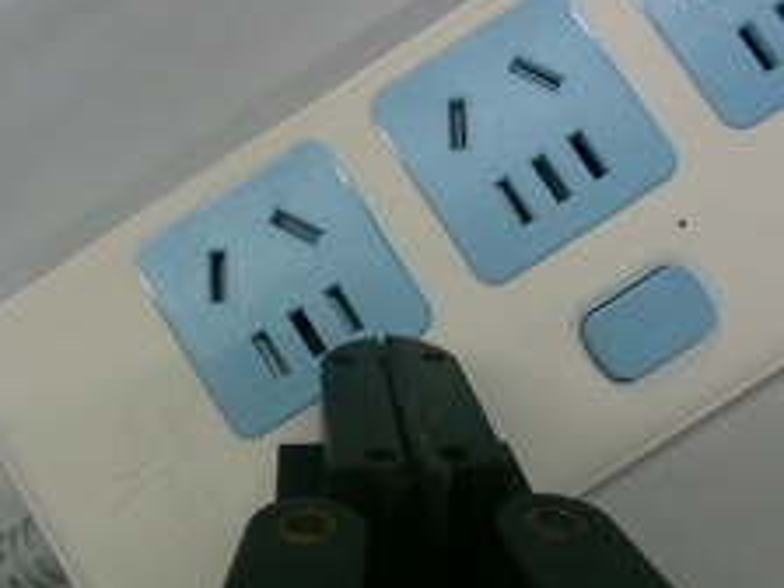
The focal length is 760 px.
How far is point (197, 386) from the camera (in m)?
0.113
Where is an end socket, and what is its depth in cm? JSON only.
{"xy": [281, 281], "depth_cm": 11.3}
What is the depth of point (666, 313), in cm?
10.8
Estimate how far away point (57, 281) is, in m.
0.116
